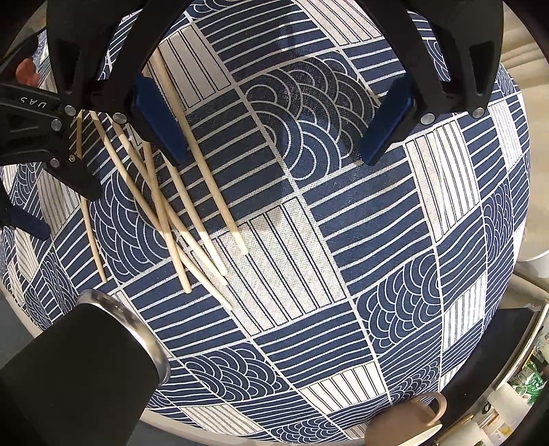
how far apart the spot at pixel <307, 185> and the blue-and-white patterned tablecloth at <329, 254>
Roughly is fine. approximately 4 cm
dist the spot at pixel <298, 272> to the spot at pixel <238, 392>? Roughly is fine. approximately 14 cm
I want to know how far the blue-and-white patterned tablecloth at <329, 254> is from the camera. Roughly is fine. approximately 12 cm
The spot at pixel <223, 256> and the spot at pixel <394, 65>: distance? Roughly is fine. approximately 18 cm
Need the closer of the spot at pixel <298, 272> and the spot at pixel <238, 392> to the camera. the spot at pixel <298, 272>
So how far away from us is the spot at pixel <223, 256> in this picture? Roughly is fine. approximately 12 cm
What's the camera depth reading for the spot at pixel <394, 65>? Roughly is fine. approximately 10 cm
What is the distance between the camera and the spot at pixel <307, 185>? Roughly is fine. approximately 12 cm
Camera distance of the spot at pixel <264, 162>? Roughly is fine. approximately 11 cm
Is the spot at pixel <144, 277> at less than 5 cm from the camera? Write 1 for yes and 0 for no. 0
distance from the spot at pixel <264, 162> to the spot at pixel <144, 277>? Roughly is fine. approximately 11 cm
